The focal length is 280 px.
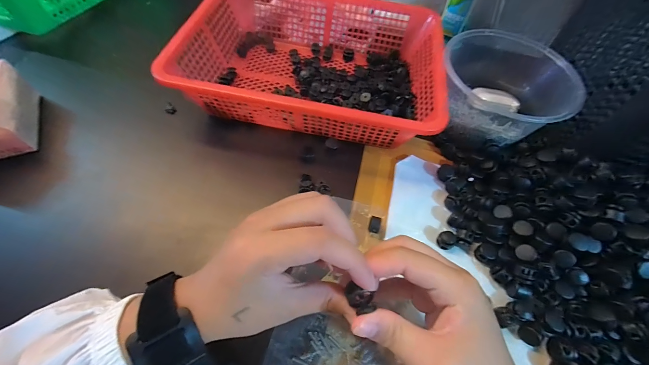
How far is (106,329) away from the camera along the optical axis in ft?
0.575

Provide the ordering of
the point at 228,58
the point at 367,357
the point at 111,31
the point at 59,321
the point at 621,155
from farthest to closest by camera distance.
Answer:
the point at 111,31 > the point at 228,58 > the point at 621,155 > the point at 367,357 > the point at 59,321

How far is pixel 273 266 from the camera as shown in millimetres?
153

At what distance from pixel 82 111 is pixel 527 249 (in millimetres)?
666

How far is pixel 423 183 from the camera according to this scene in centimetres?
31.7

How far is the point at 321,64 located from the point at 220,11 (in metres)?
0.147

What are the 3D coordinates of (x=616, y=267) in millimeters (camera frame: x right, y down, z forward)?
(249, 73, 238)

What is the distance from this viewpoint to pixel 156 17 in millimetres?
522

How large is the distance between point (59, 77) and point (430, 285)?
572mm

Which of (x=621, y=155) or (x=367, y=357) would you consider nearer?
(x=367, y=357)

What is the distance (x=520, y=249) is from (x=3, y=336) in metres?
0.385

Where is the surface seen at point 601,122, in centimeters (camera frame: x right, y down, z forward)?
(27.1, -5.9, 27.3)

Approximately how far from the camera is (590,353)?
0.745ft

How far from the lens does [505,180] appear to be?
0.288m

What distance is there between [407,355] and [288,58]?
1.267 ft

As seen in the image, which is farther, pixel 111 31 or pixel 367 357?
pixel 111 31

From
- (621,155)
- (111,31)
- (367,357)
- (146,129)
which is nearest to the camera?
(367,357)

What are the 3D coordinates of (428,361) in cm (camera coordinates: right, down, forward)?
(5.7, 9.8, 15.3)

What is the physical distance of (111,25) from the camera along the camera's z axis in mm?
460

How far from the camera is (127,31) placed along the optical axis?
0.482 m

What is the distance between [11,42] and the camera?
0.387 m

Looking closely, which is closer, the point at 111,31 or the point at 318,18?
the point at 318,18

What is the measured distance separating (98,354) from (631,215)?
419 millimetres
